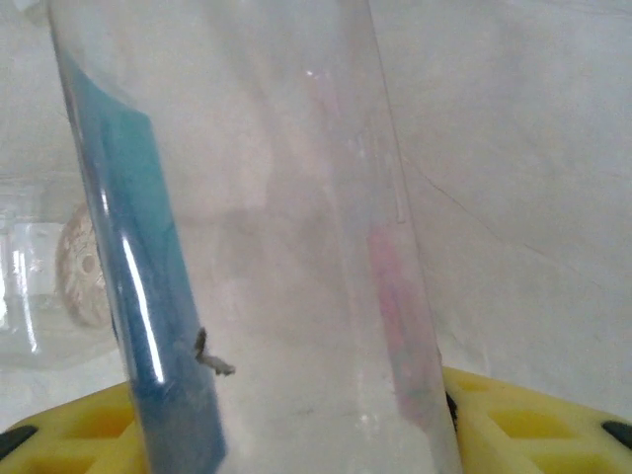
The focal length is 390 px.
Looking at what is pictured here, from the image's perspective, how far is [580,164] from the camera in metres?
0.14

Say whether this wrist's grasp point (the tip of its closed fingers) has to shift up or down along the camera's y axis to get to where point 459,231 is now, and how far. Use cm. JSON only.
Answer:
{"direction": "up", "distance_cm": 3.8}

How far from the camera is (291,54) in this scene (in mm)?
148

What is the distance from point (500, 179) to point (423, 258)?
40 mm

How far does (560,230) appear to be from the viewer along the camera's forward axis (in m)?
0.14

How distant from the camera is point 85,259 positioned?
161 mm

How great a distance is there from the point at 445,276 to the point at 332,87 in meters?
0.08

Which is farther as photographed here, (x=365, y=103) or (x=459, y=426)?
(x=365, y=103)

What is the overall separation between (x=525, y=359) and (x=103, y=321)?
169 millimetres

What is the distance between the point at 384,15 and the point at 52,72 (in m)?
0.14

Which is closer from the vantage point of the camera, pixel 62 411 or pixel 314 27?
pixel 62 411

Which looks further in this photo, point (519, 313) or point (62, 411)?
point (519, 313)

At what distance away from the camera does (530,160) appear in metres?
0.14

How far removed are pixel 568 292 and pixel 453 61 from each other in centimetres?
9.5

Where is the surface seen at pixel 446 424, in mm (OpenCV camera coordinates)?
(25, 34, 71)

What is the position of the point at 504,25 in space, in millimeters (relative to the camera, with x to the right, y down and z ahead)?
(70, -77, 139)

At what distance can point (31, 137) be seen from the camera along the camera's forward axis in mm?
162

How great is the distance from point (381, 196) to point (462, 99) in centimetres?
4.6

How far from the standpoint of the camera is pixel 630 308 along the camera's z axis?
5.47 inches

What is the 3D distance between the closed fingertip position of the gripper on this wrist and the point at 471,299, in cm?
8.0

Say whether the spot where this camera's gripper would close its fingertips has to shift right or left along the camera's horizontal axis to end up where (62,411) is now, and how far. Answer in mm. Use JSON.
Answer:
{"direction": "left", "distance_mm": 46}

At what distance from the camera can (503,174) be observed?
14.1 cm

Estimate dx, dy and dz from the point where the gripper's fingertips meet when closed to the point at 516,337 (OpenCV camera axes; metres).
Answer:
(0.075, 0.002, 0.051)

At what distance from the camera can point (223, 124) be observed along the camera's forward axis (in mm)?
152

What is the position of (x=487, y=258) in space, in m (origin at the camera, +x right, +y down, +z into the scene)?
(0.065, 0.007, 0.144)
